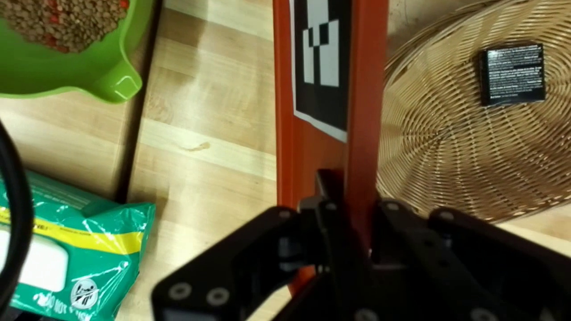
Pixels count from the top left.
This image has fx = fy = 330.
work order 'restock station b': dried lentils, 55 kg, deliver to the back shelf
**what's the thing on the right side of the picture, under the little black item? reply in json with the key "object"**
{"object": "wicker basket"}

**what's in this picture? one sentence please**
a black gripper is over a wooden surface, with an orange object bearing a black and white marker in front of it and a green bowl, a green packet and a wicker basket around it.

**How much further from the camera does pixel [154, 204] appear to be than the small dark box at pixel [515, 75]? A rough figure will do.**
Approximately 55 mm.

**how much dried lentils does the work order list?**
55 kg

